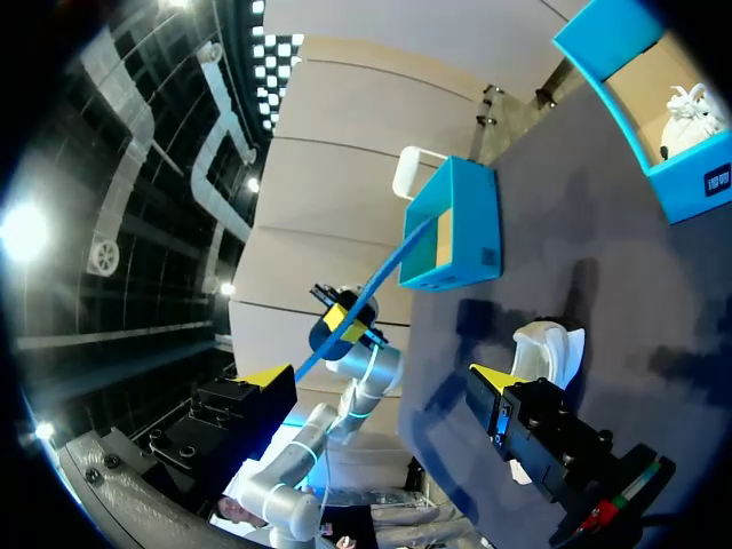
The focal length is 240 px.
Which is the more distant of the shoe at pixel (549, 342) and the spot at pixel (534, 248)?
The spot at pixel (534, 248).
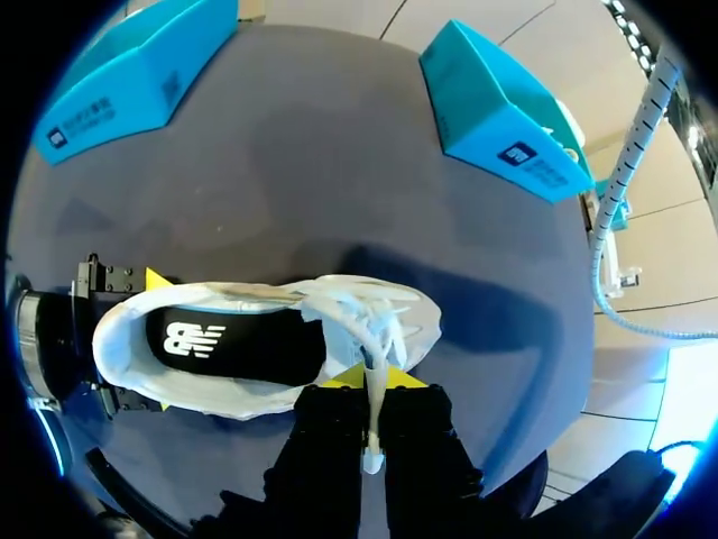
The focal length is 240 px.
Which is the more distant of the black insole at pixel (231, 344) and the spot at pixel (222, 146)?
The spot at pixel (222, 146).
